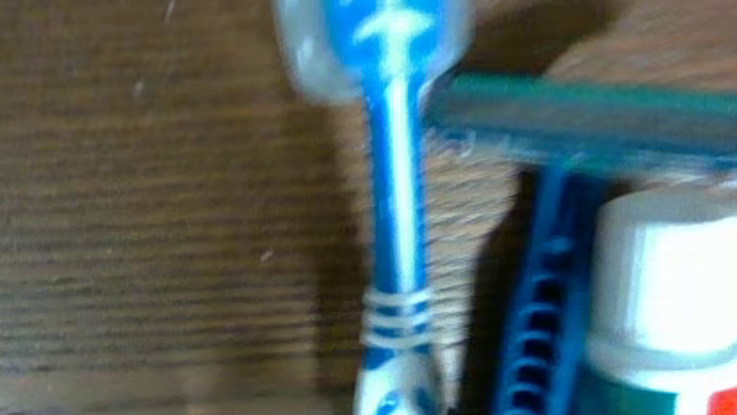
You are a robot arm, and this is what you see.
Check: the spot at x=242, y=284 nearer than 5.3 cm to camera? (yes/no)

no

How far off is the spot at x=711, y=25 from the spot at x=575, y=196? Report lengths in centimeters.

3.3 cm

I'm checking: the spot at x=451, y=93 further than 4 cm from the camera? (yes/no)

yes

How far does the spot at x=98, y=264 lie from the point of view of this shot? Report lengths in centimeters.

8.7 cm

